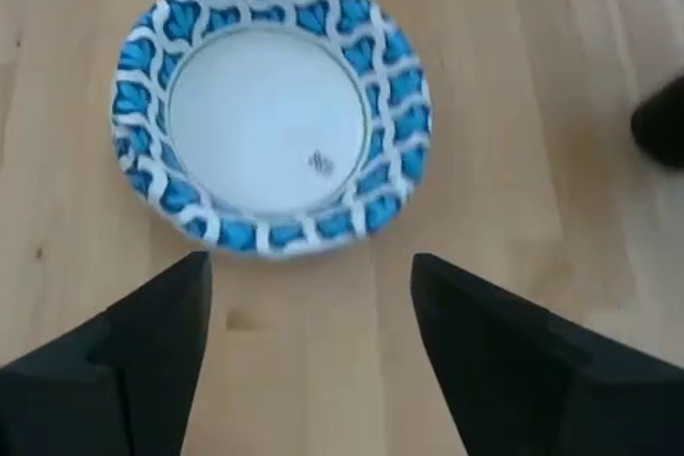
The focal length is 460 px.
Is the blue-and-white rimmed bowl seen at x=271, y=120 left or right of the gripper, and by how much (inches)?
0.6 inches to the left, approximately.
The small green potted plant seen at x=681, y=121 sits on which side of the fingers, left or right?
That's right.
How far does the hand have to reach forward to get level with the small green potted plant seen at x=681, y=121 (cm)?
Still 22.1 centimetres.
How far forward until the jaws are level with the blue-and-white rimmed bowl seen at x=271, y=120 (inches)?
About 8.1 inches, forward only.
